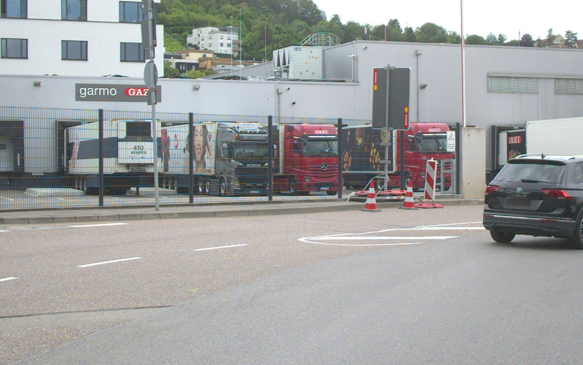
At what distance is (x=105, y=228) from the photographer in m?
21.2

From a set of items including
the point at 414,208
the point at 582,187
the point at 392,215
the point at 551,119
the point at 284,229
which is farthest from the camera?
the point at 551,119

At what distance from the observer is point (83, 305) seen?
11.8 m

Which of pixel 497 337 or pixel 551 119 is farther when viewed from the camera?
pixel 551 119

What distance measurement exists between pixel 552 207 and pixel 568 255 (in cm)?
98

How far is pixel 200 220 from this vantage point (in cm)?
2383

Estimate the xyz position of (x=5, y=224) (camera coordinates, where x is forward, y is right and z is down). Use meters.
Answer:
(21.69, -5.24, 0.77)

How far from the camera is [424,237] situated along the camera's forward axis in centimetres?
2195

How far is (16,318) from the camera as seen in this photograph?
10.8m

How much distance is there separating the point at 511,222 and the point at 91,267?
7997 millimetres

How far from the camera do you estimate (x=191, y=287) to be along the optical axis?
531 inches

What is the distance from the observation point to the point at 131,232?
20.9 meters

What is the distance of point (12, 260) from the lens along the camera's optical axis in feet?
51.2

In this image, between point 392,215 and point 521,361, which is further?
point 392,215

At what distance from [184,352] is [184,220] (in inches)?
565

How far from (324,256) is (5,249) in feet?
15.4

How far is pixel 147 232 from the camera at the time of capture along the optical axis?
21.0m

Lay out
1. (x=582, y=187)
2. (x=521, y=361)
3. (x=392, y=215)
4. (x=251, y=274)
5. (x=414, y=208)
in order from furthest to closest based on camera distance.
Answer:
(x=414, y=208), (x=392, y=215), (x=582, y=187), (x=251, y=274), (x=521, y=361)

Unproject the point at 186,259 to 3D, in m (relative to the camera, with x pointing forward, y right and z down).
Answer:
(16.62, -1.47, 1.07)

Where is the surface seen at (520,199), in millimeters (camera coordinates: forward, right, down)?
(20098, 3901, 277)

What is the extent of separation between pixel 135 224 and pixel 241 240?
3310 mm

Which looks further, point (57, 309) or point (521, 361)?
point (57, 309)

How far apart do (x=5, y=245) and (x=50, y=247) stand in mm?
727
